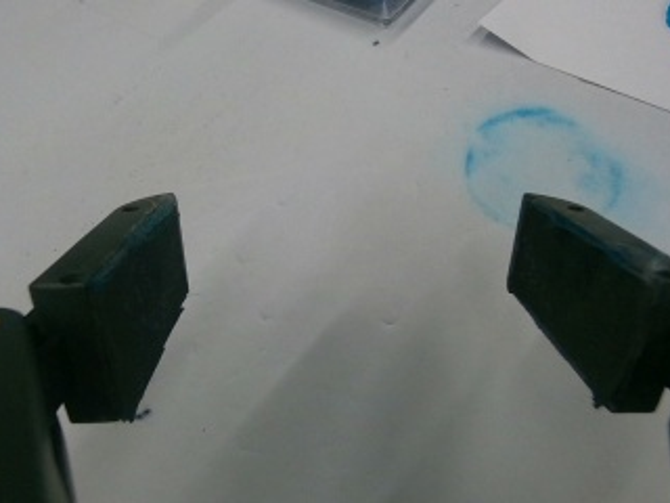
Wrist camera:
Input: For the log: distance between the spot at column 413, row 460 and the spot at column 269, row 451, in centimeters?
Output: 3.6
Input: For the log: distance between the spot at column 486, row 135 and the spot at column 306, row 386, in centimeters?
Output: 9.9
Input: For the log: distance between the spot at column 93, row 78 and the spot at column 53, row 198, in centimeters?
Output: 6.5
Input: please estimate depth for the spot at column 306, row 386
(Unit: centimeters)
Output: 12.2
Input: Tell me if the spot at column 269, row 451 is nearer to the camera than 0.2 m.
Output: Yes
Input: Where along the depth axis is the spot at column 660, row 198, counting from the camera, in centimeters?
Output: 13.2
